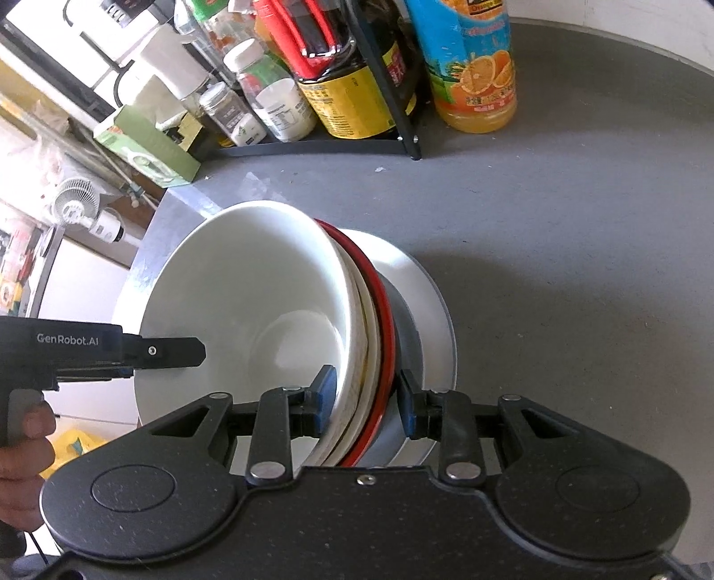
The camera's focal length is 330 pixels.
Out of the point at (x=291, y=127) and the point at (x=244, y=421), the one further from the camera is the point at (x=291, y=127).
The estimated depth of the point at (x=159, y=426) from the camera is 6.9 centimetres.
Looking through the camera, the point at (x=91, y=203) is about 98.2 centimetres away.
